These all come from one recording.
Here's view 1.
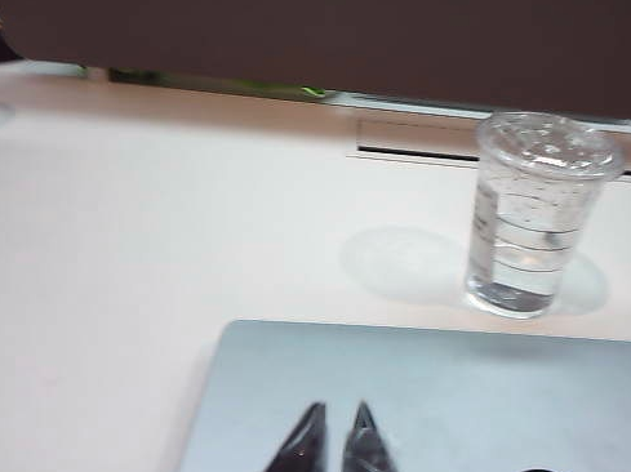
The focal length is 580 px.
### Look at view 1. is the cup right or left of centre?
right

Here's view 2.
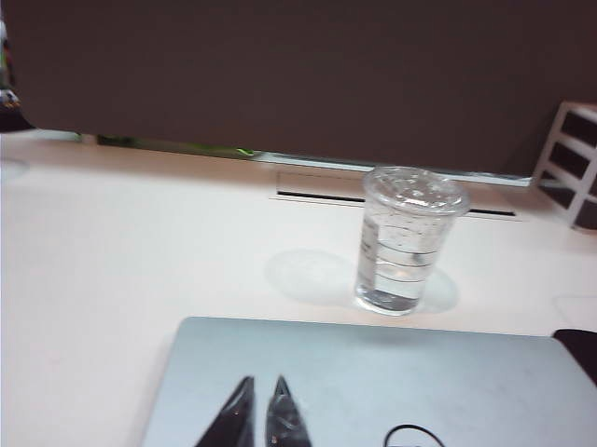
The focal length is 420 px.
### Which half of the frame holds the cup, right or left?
right

